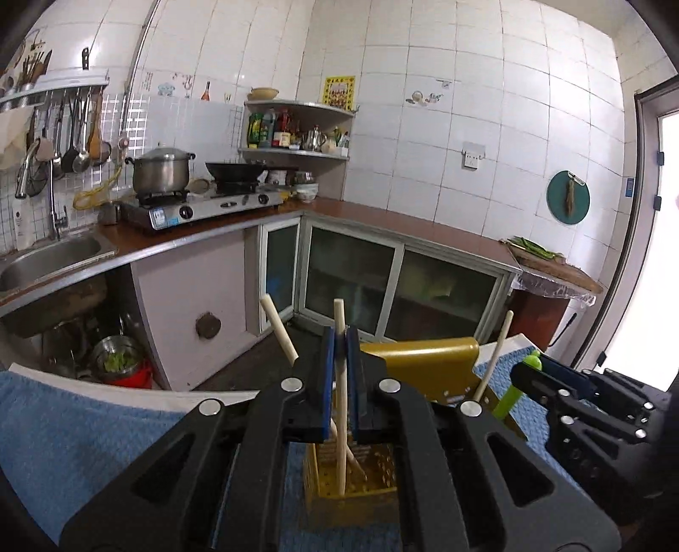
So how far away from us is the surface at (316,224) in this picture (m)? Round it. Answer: Somewhere near 1.34 m.
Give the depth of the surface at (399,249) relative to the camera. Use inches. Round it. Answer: 46 in.
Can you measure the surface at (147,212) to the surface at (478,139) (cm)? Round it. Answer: Looks like 174 cm.
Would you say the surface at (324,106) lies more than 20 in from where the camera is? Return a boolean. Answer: true
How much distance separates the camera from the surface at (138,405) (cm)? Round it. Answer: The surface at (138,405) sits about 22 cm away.
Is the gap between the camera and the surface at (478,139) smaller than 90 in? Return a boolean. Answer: true
